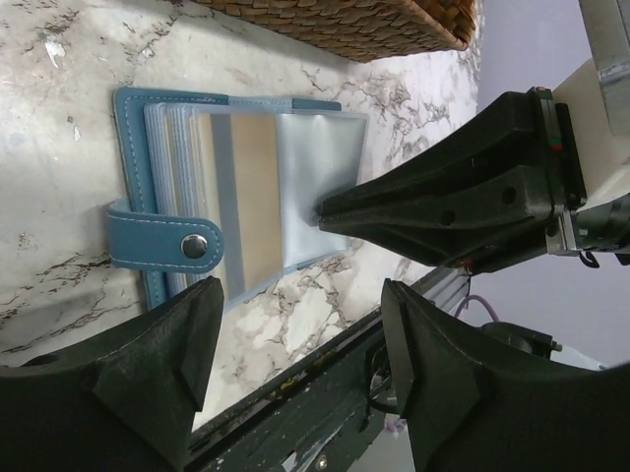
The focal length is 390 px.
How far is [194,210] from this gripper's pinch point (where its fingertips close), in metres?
0.056

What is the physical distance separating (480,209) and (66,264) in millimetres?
169

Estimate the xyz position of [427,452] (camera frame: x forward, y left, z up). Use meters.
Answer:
(0.093, -0.027, -0.052)

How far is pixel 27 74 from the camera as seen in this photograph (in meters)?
0.121

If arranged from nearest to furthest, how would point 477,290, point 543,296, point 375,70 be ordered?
point 375,70
point 543,296
point 477,290

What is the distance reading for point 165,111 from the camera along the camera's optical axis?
0.149 metres

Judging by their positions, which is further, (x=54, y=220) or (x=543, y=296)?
(x=543, y=296)

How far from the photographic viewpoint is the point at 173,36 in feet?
0.529

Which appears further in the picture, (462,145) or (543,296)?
(543,296)

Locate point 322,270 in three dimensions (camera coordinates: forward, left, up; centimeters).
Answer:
(28.8, -0.3, -2.2)

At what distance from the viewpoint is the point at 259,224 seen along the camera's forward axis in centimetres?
19.7

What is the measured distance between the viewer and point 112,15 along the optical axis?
0.459ft

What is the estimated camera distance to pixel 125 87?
0.147m

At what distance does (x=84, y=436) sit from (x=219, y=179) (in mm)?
120

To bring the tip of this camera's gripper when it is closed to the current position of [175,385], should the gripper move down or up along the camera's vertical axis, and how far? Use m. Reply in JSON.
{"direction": "down", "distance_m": 0.021}

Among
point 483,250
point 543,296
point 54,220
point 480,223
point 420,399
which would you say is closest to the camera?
point 420,399

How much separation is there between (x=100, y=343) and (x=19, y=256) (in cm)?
6.7

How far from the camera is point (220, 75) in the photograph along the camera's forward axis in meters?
0.184

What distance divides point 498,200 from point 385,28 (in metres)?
0.112

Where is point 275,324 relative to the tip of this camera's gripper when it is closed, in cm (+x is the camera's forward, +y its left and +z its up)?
(9.9, 2.1, -3.5)

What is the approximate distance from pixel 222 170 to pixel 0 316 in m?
0.094

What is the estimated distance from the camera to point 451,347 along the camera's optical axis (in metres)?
0.082

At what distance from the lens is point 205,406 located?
0.205m

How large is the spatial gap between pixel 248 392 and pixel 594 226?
0.693ft

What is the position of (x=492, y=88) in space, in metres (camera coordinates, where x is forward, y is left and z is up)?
(0.625, -0.285, 0.250)

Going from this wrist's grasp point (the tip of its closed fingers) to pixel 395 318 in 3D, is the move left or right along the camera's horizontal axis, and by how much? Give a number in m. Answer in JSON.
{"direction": "right", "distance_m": 0.033}
